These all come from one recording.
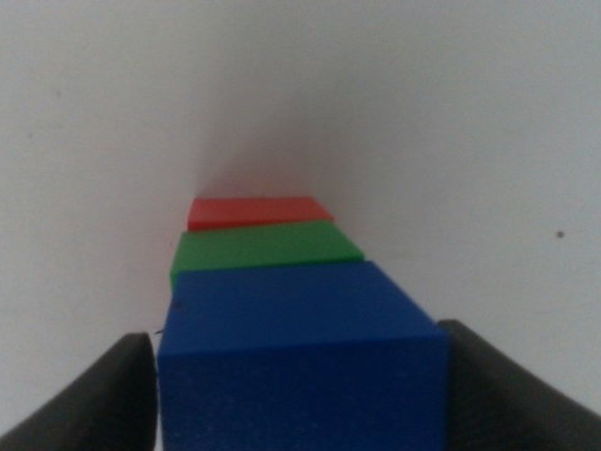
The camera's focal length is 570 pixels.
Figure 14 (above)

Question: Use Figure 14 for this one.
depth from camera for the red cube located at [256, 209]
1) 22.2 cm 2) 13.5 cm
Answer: 1) 22.2 cm

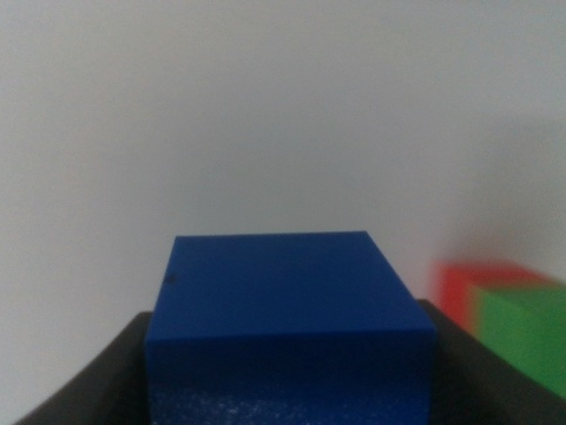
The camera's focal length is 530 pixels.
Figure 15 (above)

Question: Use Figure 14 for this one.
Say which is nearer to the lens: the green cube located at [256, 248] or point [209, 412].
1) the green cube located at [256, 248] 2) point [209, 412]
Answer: 2) point [209, 412]

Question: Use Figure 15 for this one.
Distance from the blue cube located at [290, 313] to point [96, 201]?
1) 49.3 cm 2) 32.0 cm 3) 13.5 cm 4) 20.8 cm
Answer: 4) 20.8 cm

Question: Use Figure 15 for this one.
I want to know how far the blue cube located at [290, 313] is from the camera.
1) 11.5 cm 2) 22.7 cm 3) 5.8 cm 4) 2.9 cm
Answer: 1) 11.5 cm

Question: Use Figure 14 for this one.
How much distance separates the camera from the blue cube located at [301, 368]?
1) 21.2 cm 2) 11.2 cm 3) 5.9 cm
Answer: 2) 11.2 cm

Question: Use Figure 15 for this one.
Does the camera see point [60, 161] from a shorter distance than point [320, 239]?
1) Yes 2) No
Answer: 2) No

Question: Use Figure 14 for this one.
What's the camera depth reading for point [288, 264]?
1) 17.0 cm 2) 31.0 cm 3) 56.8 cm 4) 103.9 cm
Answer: 1) 17.0 cm

